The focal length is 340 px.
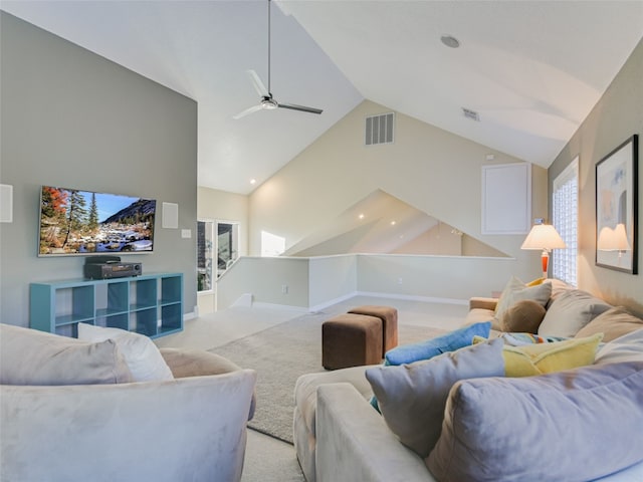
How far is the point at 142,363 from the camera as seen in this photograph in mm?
1265

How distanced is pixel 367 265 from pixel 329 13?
15.4 ft

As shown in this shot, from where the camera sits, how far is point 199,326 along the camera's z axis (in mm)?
4586

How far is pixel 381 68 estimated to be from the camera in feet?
14.2

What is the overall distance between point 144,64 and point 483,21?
12.2 ft

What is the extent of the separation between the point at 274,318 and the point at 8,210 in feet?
10.5

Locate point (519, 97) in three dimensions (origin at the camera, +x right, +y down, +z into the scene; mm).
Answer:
(1832, -1322, 3172)

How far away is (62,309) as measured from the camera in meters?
3.56

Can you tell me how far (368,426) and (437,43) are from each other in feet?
9.91

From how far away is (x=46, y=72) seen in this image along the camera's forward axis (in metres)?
3.39

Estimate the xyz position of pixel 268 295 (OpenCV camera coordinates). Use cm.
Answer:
(-89, 93, 581)

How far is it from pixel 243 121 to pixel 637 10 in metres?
5.05

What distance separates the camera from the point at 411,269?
6.60m

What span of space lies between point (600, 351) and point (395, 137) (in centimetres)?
571

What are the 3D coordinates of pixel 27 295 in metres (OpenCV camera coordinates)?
(-2.82, 0.52, 3.29)

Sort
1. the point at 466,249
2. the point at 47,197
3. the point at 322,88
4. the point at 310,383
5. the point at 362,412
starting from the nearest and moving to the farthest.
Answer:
the point at 362,412 → the point at 310,383 → the point at 47,197 → the point at 322,88 → the point at 466,249

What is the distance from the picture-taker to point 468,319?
312 cm

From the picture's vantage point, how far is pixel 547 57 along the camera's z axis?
233cm

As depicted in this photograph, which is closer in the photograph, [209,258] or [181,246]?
[181,246]

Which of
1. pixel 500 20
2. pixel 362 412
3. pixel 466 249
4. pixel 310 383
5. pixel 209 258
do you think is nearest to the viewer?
pixel 362 412

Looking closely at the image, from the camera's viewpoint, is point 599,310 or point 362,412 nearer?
point 362,412

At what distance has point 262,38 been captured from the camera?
14.2 feet
